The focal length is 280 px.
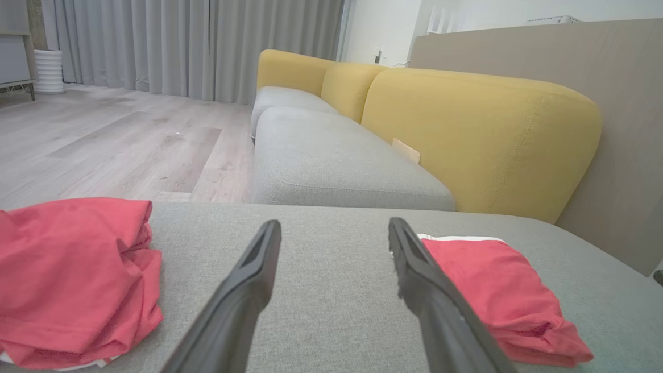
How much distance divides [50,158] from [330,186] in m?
1.47

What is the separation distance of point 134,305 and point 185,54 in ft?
12.29

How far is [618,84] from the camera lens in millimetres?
720

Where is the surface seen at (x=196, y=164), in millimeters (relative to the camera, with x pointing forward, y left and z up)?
(1521, 736, 118)

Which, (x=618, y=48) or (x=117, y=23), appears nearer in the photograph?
(x=618, y=48)

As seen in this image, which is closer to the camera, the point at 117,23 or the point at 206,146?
the point at 206,146

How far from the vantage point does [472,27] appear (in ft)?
5.33

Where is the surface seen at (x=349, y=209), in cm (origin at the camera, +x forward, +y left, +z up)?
(51.7, -3.4, -4.4)

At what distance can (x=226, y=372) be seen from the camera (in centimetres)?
5.6

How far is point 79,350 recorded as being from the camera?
166mm

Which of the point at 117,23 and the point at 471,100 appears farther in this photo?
the point at 117,23

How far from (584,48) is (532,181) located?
0.47 m

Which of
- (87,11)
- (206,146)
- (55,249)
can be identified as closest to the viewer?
(55,249)

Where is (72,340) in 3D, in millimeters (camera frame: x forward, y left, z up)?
(170, 171, -102)

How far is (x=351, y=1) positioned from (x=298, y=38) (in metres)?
0.74

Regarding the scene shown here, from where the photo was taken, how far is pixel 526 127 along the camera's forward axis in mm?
692

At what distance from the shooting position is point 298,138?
0.96 meters

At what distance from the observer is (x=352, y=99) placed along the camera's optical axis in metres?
1.83

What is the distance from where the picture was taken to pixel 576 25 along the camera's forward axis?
841 mm

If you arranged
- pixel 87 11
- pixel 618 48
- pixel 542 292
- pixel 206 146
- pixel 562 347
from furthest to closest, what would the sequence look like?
pixel 87 11 → pixel 206 146 → pixel 618 48 → pixel 542 292 → pixel 562 347

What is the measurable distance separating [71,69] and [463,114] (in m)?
4.05

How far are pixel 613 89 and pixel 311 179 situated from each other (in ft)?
2.82

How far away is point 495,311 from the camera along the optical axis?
0.25 metres
